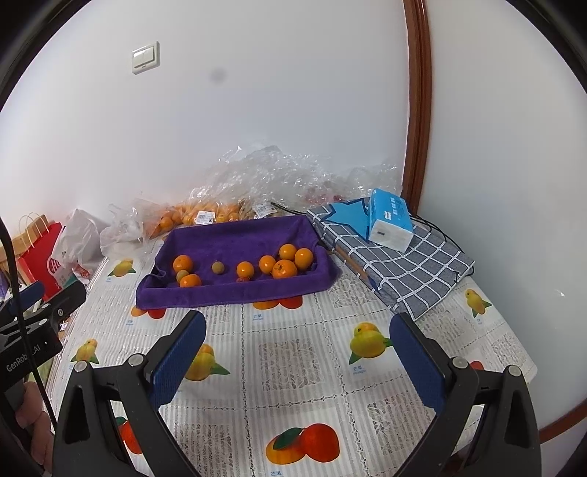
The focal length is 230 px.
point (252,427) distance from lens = 200 millimeters
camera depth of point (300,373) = 261 millimeters
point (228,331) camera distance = 317 millimeters
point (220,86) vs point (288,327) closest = Point (288,327)
